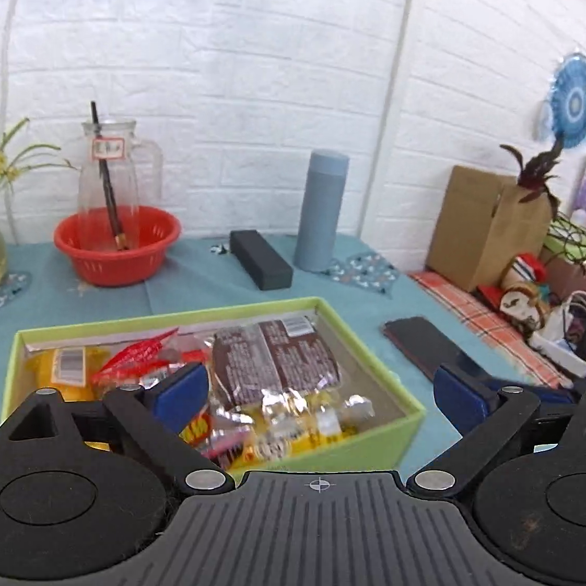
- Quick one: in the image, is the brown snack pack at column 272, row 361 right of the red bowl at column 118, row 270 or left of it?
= right
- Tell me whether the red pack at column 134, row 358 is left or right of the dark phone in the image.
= left
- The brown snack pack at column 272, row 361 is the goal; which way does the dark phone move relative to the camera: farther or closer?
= closer
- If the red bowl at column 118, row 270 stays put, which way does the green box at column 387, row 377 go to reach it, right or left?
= left
